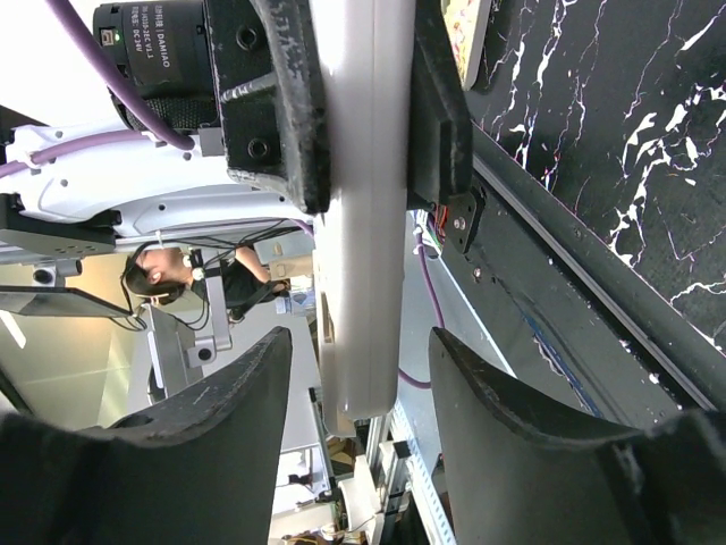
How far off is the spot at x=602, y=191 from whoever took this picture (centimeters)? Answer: 29.3 centimeters
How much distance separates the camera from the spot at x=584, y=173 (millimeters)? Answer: 307 millimeters
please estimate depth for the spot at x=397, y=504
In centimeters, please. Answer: 88.6 centimeters
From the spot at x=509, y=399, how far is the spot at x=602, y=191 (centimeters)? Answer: 25.9 centimeters
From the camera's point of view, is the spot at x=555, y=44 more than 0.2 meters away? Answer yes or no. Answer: yes
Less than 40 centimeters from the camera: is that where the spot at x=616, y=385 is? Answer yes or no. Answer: yes
